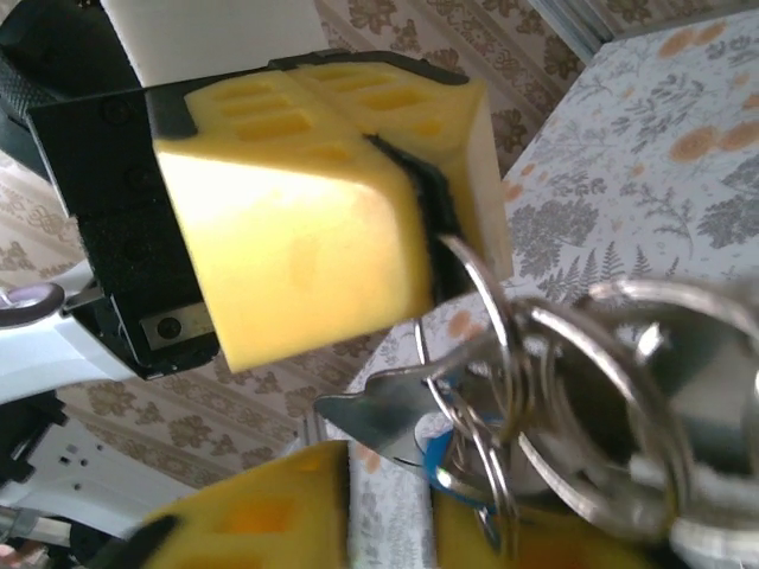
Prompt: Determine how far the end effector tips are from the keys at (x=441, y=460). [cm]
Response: 1.4

